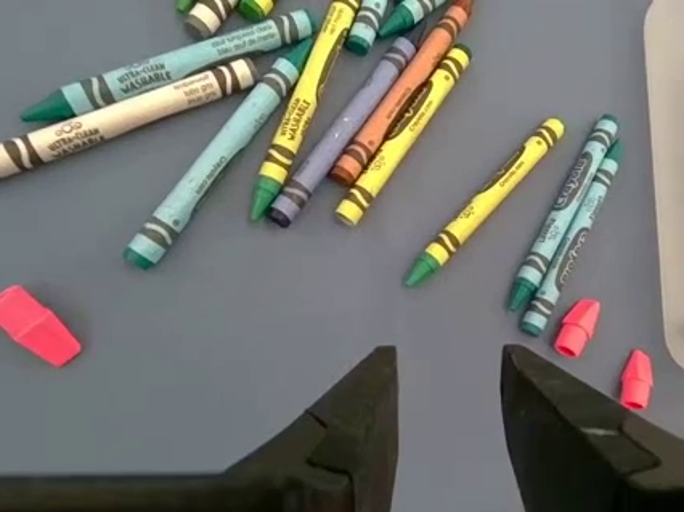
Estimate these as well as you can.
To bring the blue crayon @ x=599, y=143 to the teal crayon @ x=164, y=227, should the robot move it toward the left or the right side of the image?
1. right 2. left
2. left
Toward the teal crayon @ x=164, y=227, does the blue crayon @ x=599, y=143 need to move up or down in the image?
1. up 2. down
2. down
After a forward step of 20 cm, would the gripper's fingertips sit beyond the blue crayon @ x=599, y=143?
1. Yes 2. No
1. Yes
